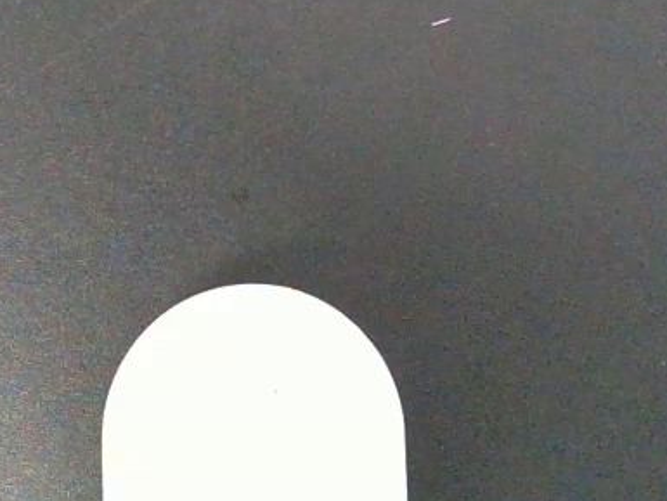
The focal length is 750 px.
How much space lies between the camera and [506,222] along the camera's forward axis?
118 mm

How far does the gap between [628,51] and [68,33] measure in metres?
0.087

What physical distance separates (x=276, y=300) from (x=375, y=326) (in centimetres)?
2.1

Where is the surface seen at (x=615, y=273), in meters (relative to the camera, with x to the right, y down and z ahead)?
(0.042, 0.003, 0.120)

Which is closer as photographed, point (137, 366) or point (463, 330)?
point (137, 366)

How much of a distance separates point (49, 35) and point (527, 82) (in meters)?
0.074

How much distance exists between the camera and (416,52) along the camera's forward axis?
11.6 cm

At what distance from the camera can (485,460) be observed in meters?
0.117

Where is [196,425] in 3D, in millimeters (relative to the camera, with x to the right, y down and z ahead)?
(-17, 22, 93)

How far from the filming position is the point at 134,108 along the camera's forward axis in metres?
0.110

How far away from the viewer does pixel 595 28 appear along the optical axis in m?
0.121

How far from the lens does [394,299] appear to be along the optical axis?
4.55 inches

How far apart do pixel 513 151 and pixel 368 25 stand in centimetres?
3.0

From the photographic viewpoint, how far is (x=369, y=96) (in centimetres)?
11.5

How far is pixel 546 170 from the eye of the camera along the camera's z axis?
4.69 inches

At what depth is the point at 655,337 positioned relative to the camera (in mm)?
121

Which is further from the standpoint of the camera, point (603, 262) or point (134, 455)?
point (603, 262)

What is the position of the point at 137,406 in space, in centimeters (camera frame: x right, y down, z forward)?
(-2.5, 2.0, 9.4)

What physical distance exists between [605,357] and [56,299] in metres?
0.083
